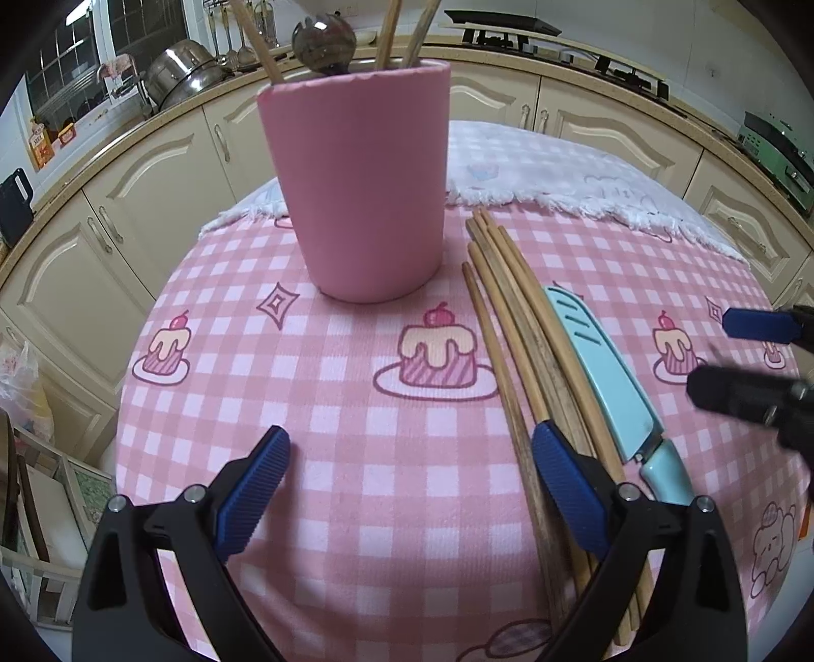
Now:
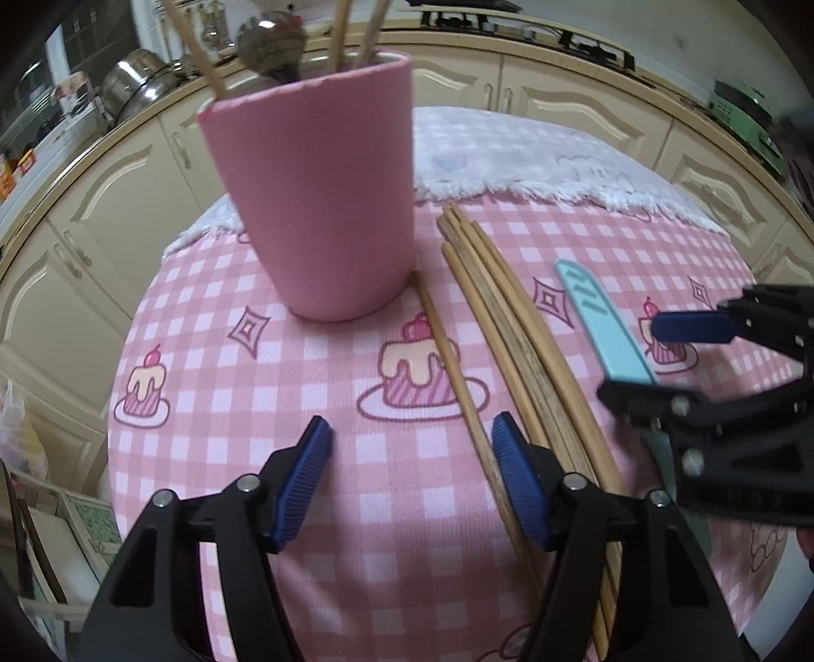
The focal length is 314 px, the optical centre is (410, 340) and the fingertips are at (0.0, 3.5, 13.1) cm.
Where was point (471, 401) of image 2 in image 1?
[483, 387]
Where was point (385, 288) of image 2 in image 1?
[412, 277]
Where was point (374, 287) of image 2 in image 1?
[402, 273]
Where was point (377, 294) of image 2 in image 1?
[403, 282]
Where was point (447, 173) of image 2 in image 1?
[479, 182]
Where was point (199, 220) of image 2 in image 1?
[239, 204]
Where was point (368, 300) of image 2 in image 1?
[394, 286]
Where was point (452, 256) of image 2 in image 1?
[477, 255]
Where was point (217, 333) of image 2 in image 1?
[246, 305]
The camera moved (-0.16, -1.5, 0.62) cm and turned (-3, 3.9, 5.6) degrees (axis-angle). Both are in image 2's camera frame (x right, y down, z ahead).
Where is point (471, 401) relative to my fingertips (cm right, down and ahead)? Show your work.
Match in image 1: (483, 387)
Lens distortion: small
With the camera's turn undone = (483, 387) rotated by (3, -3.9, -5.6) degrees = (464, 364)
Parallax in y = 364 - 401 = -37 px
Pixels from centre = 364 - 340 = 24 px
Depth = (focal length * move down - pixels from centre * move ahead) / parallax = (314 * (-1.5) - 24 * 0.62) / (-37) = (-471 - 14.88) / (-37) = -485.88 / (-37) = 13.1 cm
Right of the camera = (x - centre x) * depth / focal length = (471 - 410) * 13.1 / 314 = 2.5 cm
Down from the camera = (y - centre y) * depth / focal length = (401 - 340) * 13.1 / 314 = 2.5 cm
From the fingertips = (right, down, depth) - fingertips = (2.5, 2.5, 13.1) - (0.0, 3.5, 13.1) = (2.5, -1.0, 0.0) cm
Between the fingers? maybe
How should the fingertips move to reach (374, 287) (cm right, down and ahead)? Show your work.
Match in image 1: (402, 273)
Lens distortion: small
With the camera's turn undone = (402, 273) rotated by (3, -3.9, -5.6) degrees = (373, 257)
Parallax in y = 257 - 287 = -30 px
Pixels from centre = 257 - 340 = -83 px
Depth = (focal length * move down - pixels from centre * move ahead) / parallax = (314 * (-1.5) - (-83) * 0.62) / (-30) = (-471 - (-51.46)) / (-30) = -419.54 / (-30) = 14.0 cm
Right of the camera = (x - centre x) * depth / focal length = (374 - 410) * 14.0 / 314 = -1.6 cm
Down from the camera = (y - centre y) * depth / focal length = (287 - 340) * 14.0 / 314 = -2.4 cm
From the fingertips = (right, down, depth) - fingertips = (-1.6, -2.4, 14.0) - (0.0, 3.5, 13.1) = (-1.6, -5.9, 0.9) cm
Between the fingers? no
